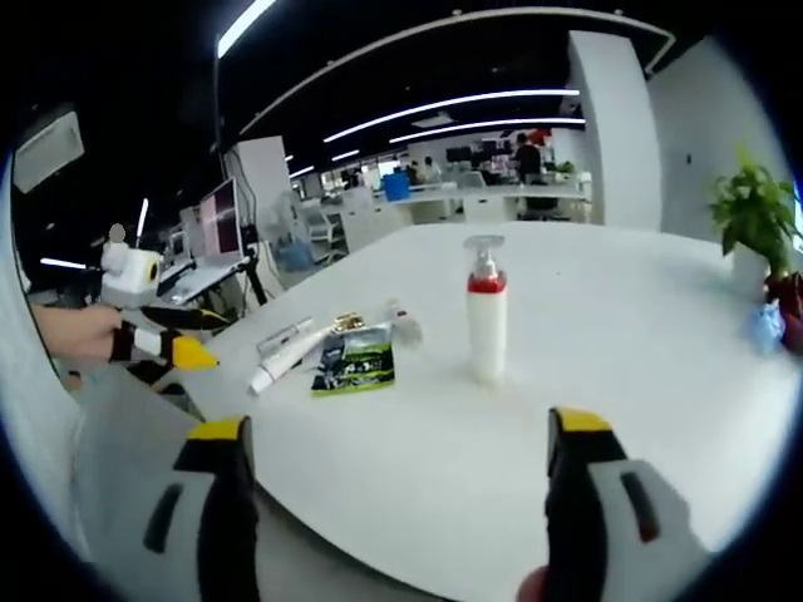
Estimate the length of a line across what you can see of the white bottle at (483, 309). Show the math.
Actual span ≈ 3.9 cm
Edge pixels: (468, 310), (506, 308)
Apparent span = sqrt((506 - 468)^2 + (310 - 308)^2) = 38 px
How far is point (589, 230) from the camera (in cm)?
78.0
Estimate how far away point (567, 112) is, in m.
3.674
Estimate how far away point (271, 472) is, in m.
0.213
